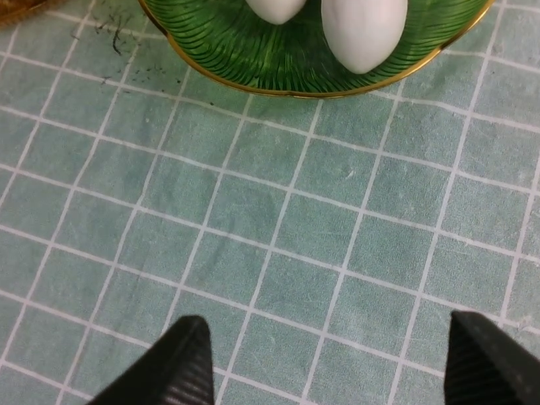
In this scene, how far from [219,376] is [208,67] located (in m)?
0.196

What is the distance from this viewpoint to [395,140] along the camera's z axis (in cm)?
38.6

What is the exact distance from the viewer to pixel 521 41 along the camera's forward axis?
1.271 feet

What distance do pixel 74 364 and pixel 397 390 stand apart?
0.203 m

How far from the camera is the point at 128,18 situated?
1.490 ft

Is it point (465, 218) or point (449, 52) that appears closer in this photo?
point (465, 218)

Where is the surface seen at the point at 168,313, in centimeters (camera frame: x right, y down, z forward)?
(-6.4, 7.1, 38.6)

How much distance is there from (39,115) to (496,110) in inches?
12.56

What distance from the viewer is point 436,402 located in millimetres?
340

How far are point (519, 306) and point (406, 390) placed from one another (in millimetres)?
83

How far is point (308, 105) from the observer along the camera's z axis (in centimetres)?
40.6

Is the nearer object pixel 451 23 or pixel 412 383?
pixel 412 383

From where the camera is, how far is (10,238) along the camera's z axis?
42.4cm

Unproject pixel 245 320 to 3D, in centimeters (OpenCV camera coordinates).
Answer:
(-1.5, 7.3, 37.5)

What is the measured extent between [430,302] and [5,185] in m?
0.302

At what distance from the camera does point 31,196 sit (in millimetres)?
430

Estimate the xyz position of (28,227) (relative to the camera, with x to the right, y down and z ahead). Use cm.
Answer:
(-16.5, 1.7, 42.3)

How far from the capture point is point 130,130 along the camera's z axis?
428 millimetres

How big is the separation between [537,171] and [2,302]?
0.356 meters

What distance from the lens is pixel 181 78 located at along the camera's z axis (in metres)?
0.425

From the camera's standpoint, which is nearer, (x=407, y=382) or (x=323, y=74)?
(x=407, y=382)
